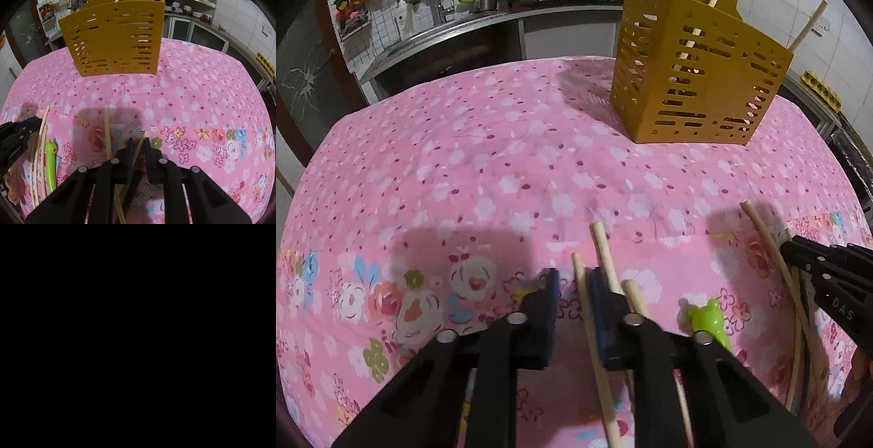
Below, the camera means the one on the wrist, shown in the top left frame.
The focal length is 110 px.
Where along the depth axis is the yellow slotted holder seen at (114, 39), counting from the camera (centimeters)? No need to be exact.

about 12 centimeters

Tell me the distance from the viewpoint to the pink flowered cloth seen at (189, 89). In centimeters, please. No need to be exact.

about 16 centimeters

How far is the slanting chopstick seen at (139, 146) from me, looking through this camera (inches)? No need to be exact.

about 5 inches

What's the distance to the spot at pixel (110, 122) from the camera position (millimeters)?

about 136 millimeters

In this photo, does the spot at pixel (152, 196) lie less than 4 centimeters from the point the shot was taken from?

no

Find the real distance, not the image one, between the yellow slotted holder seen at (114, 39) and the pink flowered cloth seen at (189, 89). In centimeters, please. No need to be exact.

about 14 centimeters

